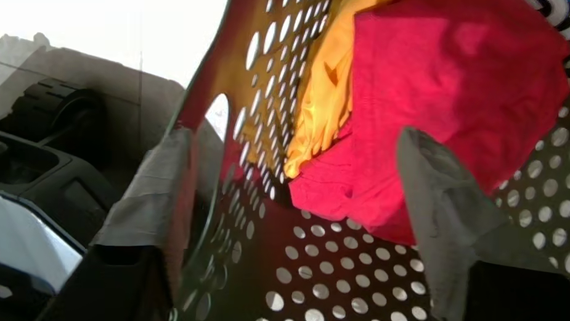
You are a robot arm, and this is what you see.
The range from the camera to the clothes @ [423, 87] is 13 in.
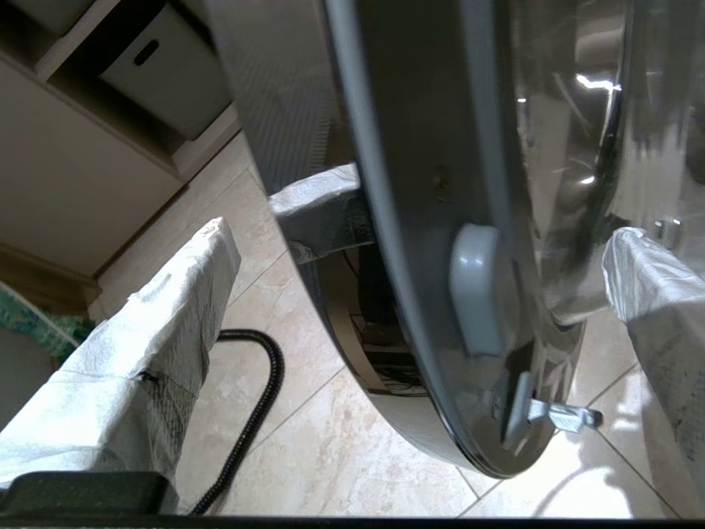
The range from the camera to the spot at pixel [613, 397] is 26 in.
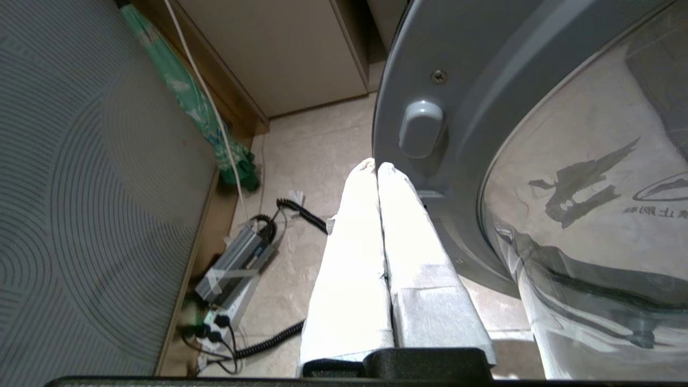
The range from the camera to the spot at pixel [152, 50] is 38 in.
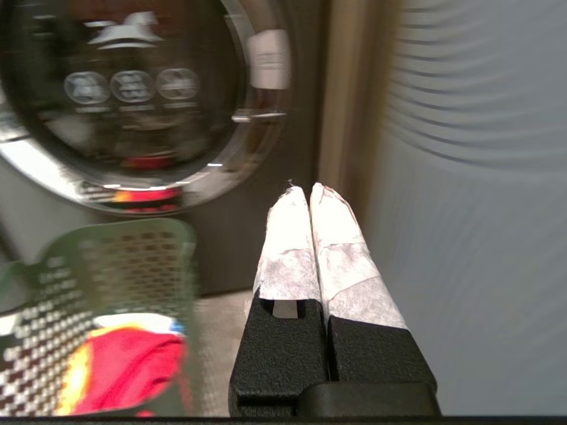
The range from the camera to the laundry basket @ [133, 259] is 31 in.
